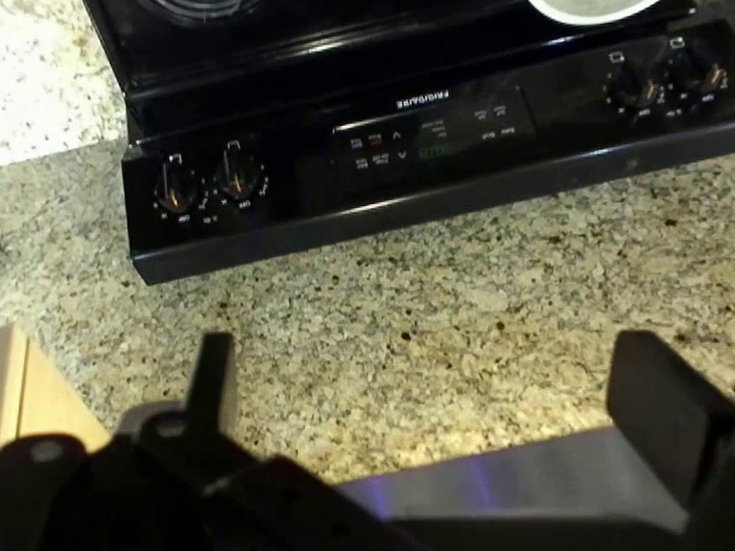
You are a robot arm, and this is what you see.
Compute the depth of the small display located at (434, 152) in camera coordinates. About 85.5 cm from the camera.
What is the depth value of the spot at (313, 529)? It's 8.4 cm away.
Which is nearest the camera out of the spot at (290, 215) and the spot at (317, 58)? Going with the spot at (290, 215).
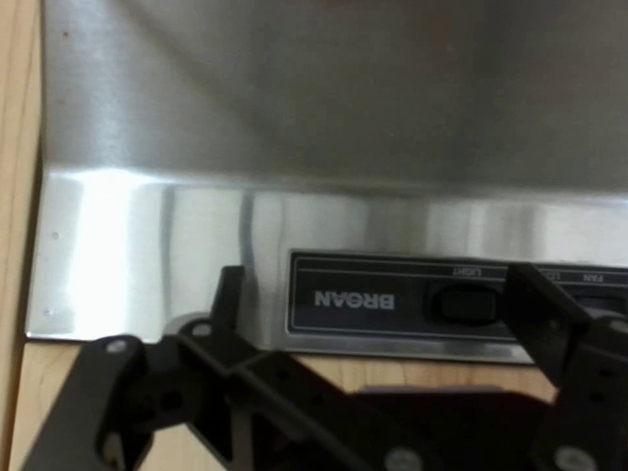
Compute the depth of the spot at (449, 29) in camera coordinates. About 12.6 cm from the camera.
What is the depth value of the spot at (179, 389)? It's 11.1 cm away.
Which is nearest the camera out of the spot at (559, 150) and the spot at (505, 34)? Going with the spot at (505, 34).
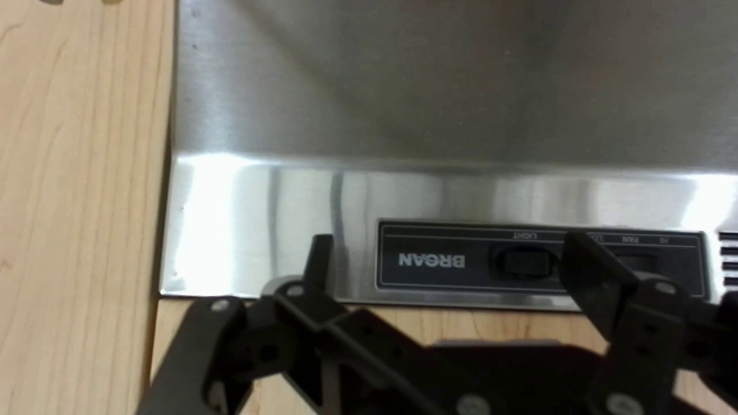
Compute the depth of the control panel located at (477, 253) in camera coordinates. About 18.8 cm from the camera.
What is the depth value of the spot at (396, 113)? It's 16.6 cm away.
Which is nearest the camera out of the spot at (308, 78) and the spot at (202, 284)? Going with the spot at (308, 78).
